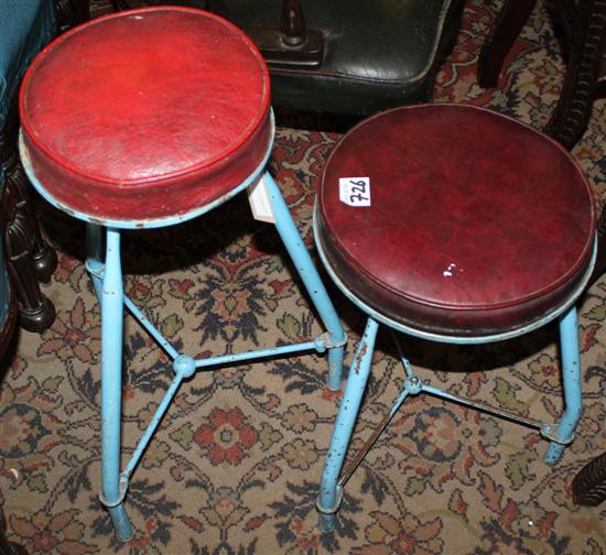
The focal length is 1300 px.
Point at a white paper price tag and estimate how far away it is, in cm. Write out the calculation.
Pixel: (260, 202)
Edges: (257, 182), (268, 222)
Span in the image = √((268 − 257)² + (222 − 182)²) = 41 px
Physical span ≈ 5.2 cm
Depth = focal length × physical span ÷ span in the image = 1300 × 5.2 ÷ 41 = 164.9 cm
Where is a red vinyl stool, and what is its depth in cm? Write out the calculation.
Pixel: (157, 170)
Edges: (130, 535), (139, 11)
Span in the image = √((139 − 130)² + (535 − 11)²) = 524 px
Physical span ≈ 59.7 cm
Depth = focal length × physical span ÷ span in the image = 1300 × 59.7 ÷ 524 = 148.1 cm
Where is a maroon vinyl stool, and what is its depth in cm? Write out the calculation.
Pixel: (453, 250)
Edges: (331, 528), (479, 108)
Span in the image = √((479 − 331)² + (528 − 108)²) = 445 px
Physical span ≈ 52.8 cm
Depth = focal length × physical span ÷ span in the image = 1300 × 52.8 ÷ 445 = 154.2 cm
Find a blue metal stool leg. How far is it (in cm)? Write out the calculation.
Pixel: (112, 387)
Edges: (110, 228), (123, 541)
Span in the image = √((123 − 110)² + (541 − 228)²) = 313 px
Physical span ≈ 39.2 cm
Depth = focal length × physical span ÷ span in the image = 1300 × 39.2 ÷ 313 = 162.8 cm
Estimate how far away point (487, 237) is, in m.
1.51
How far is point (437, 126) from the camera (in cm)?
162.2
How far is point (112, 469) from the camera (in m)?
1.74
